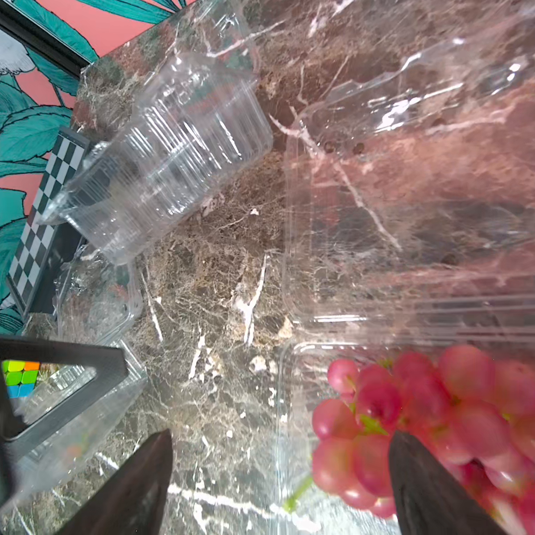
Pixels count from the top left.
Give the fingertip-relative position of the container @ x=496, y=179, gripper frame. Answer: Right: 0.125 m, then up: 0.057 m, then forward: 0.116 m.
